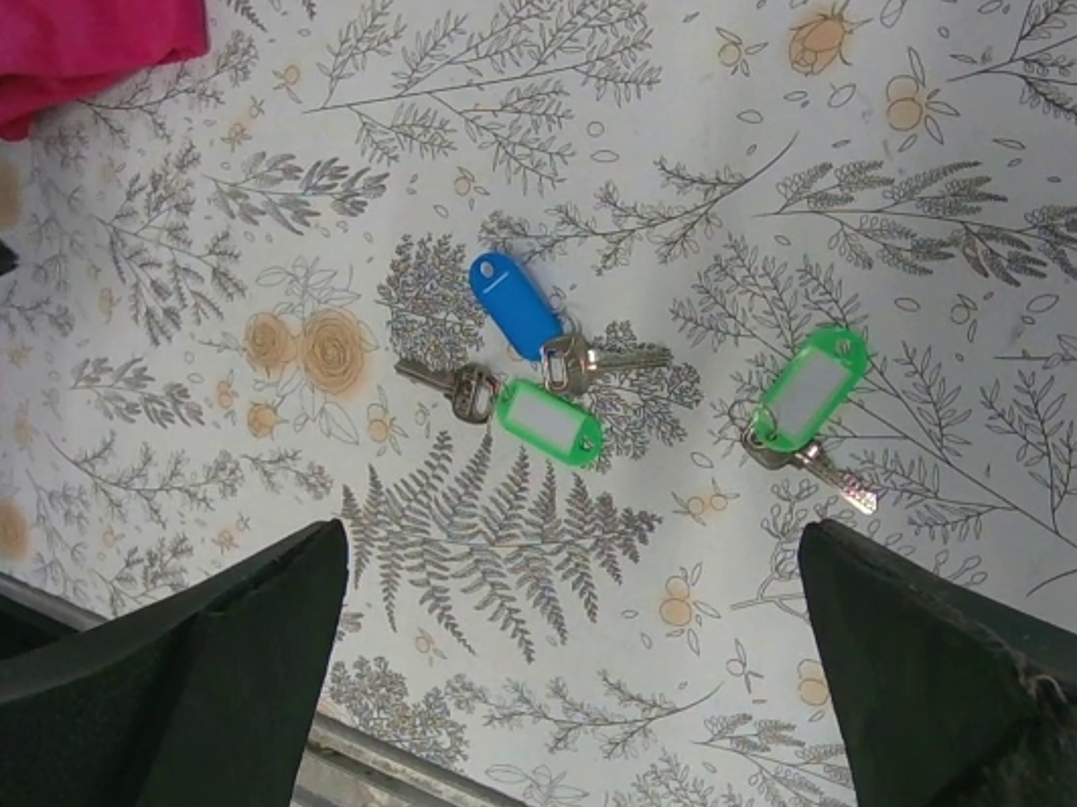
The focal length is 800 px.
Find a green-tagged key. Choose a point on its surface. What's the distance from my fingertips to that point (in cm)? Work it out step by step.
Where the fingertips would meet: at (575, 534), depth: about 14.9 cm
Green-tagged key: at (538, 416), depth: about 32.3 cm
Forward = object depth - fingertip depth = 32.3 - 14.9 = 17.4 cm
Right of the fingertips: about -1.6 cm
Down from the fingertips: about -2.6 cm
Distance = sqrt(forward^2 + right^2 + down^2) = sqrt(17.4^2 + (-1.6)^2 + (-2.6)^2) = 17.7 cm
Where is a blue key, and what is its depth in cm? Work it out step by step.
Position in the image: (512, 299)
Edges: (479, 256), (543, 343)
Size in pixels = sqrt((543 - 479)^2 + (343 - 256)^2) = 108 px
Physical size: about 4.2 cm
Depth = focal length * physical size / size in pixels = 800 * 4.2 / 108 = 31.1 cm
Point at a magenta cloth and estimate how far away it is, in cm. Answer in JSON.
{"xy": [33, 21], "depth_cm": 38.5}
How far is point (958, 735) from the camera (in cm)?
8.9
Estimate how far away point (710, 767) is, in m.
0.31
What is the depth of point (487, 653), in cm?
35.0
